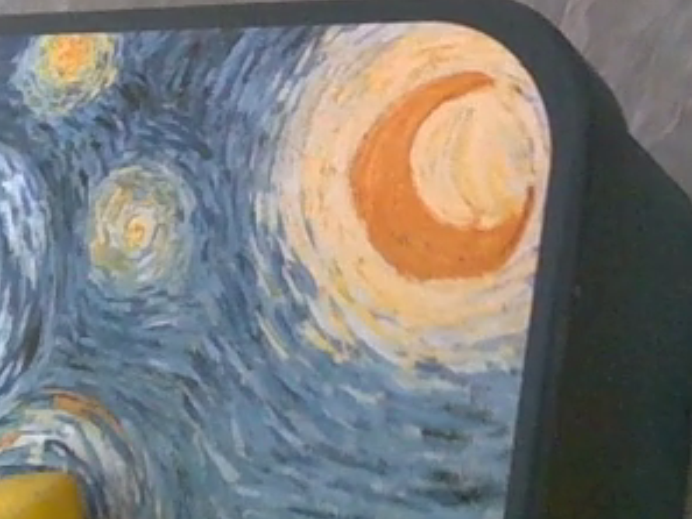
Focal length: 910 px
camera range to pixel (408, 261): 9cm
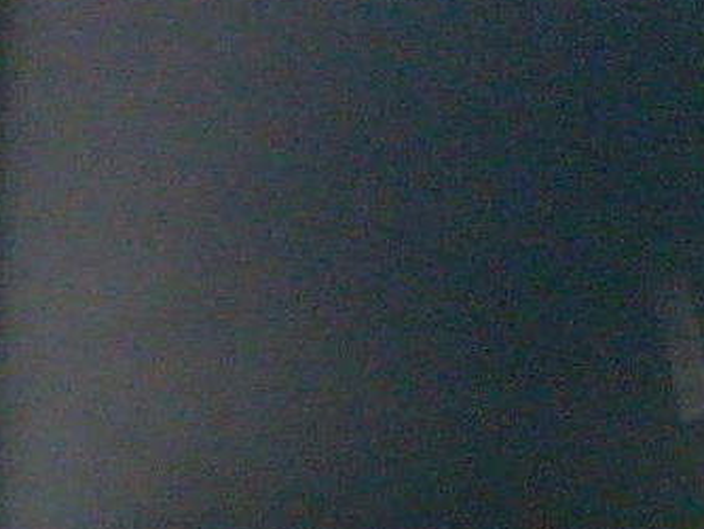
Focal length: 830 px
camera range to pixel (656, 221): 5cm
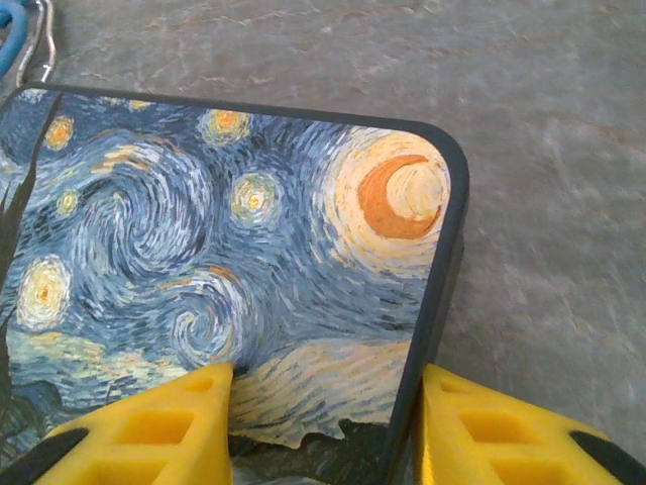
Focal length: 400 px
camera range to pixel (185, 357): 10cm
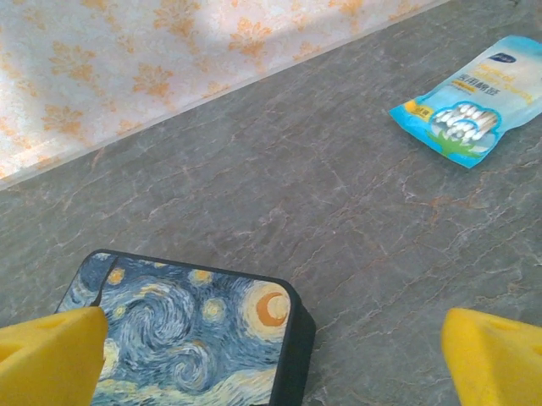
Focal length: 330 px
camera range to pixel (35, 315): 33cm
